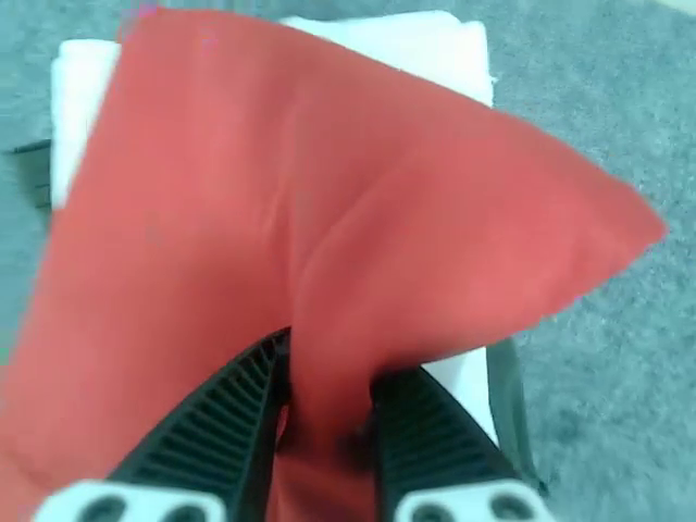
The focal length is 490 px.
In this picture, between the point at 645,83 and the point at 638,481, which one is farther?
the point at 645,83

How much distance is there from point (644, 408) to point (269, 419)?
0.534 feet

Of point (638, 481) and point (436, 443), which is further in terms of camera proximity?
point (638, 481)

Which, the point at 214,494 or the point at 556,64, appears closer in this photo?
the point at 214,494

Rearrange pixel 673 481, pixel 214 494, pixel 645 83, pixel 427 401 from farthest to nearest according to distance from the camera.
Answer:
pixel 645 83 → pixel 673 481 → pixel 427 401 → pixel 214 494

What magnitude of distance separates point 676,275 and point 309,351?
0.558 ft

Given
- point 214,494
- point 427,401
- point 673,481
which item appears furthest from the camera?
point 673,481

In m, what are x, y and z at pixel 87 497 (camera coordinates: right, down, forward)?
(-0.039, 0.034, 0.071)

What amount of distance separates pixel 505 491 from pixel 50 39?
28.5 cm

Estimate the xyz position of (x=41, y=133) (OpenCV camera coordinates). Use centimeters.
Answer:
(-15.1, -6.1, 23.3)

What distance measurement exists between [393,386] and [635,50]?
209 mm

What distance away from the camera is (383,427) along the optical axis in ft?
0.311

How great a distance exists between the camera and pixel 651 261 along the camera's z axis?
20.7 centimetres

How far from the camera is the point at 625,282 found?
206 millimetres

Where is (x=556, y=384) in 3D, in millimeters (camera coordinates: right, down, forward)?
(79, 49, 198)

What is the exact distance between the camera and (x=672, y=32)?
227mm

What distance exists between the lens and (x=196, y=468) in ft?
0.268

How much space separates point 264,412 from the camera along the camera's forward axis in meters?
0.099

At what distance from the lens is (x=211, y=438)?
88 millimetres

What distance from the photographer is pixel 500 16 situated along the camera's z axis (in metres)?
0.233

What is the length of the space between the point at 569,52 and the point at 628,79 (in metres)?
0.029

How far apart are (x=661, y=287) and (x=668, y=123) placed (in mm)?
75

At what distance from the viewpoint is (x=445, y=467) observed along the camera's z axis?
0.083 meters
